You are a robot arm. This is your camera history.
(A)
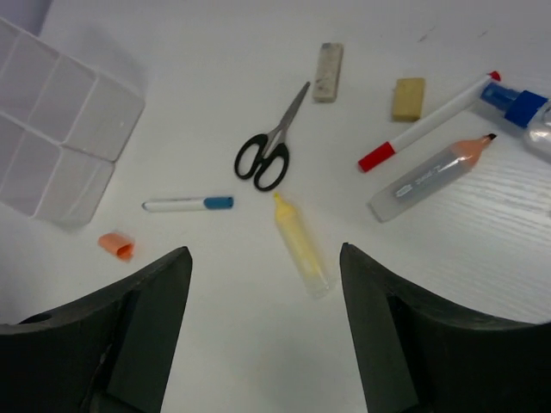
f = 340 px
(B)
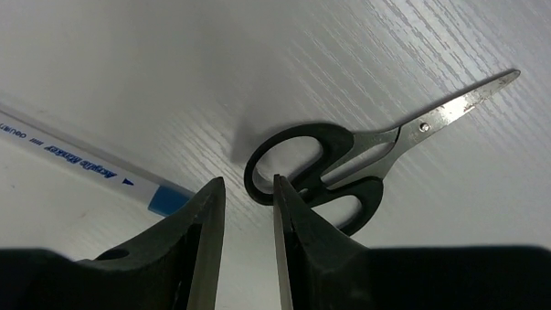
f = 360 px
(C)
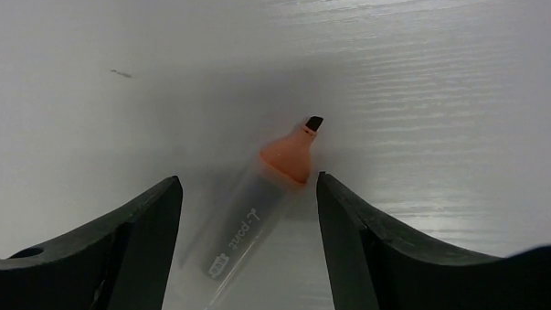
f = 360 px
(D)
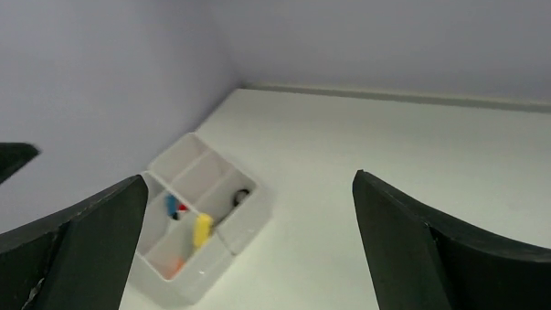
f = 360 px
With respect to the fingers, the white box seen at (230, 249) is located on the left.
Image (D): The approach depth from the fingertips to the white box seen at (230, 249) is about 13.4 centimeters.
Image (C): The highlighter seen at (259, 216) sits 1.5 centimeters from the gripper's fingertips.
